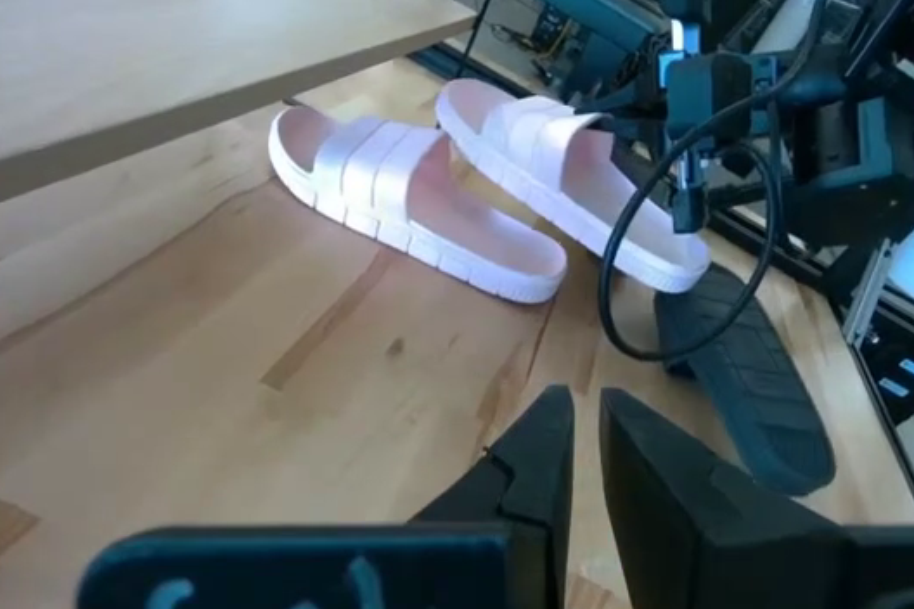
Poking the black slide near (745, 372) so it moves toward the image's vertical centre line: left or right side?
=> Right.
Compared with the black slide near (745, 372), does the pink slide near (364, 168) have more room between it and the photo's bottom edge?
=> Yes.
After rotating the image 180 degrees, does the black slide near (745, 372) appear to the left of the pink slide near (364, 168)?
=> Yes.
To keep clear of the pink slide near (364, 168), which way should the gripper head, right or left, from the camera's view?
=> Right.
